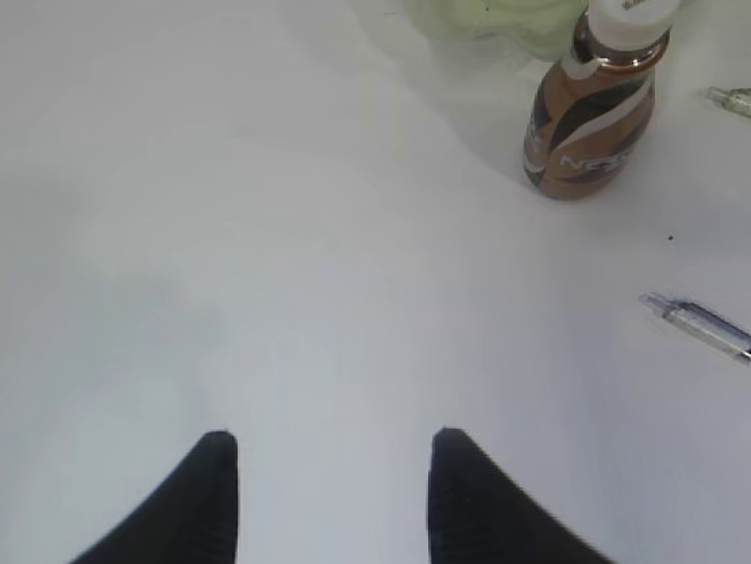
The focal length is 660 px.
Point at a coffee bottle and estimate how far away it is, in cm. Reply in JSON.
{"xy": [596, 114], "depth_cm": 30.9}
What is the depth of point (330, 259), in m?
0.429
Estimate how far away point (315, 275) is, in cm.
42.9
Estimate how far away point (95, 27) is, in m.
0.501
